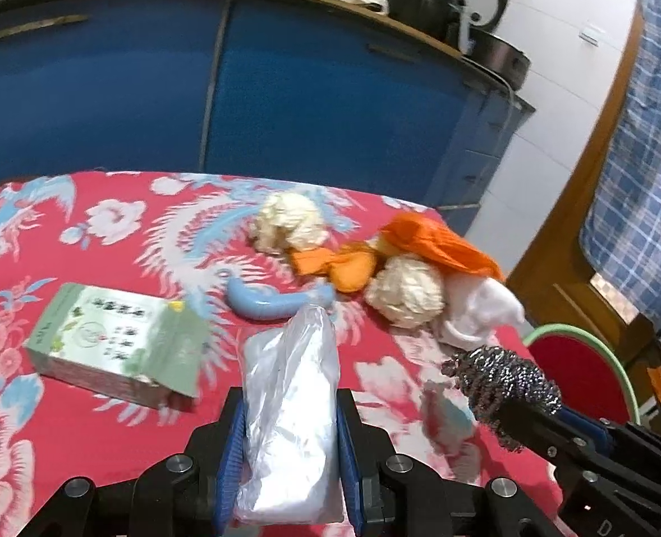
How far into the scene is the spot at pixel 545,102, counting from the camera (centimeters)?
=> 109.3
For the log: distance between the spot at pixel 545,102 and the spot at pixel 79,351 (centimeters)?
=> 157.0
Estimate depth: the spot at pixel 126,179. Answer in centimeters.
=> 32.3
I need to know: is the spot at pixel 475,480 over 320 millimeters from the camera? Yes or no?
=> No
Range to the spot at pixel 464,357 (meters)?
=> 0.176
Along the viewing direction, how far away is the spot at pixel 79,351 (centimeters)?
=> 14.1
